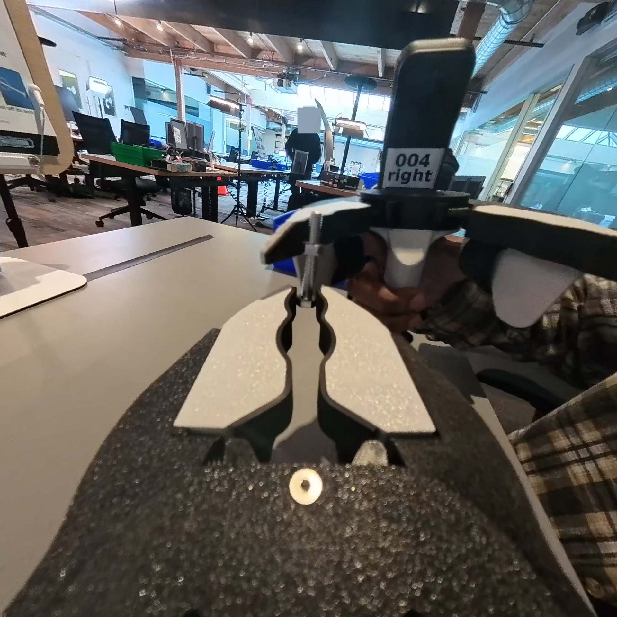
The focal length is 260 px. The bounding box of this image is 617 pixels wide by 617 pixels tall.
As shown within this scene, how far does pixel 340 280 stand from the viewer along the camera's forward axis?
17.9 cm

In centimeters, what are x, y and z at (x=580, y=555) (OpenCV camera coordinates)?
(23.5, 21.3, 22.4)

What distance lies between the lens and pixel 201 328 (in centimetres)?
34.2

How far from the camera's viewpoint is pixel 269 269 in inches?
22.11

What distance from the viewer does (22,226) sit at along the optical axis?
978 millimetres

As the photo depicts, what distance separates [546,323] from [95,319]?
0.534 metres

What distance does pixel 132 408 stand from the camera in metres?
0.067

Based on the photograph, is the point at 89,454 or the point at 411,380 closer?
the point at 411,380

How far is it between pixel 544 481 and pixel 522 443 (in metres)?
0.042

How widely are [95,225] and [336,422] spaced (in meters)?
3.623

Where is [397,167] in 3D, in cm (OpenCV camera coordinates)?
(6.7, -10.6, 19.4)

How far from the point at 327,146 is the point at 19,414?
95.77 inches

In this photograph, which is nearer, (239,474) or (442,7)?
(239,474)

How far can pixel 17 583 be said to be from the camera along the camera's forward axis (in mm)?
131

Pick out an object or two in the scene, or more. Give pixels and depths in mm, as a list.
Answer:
- bolt (311, 260): 119 mm

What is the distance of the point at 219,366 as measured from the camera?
0.079 meters

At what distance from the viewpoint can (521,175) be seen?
10.779 ft

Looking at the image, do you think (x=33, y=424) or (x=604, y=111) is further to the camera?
(x=604, y=111)
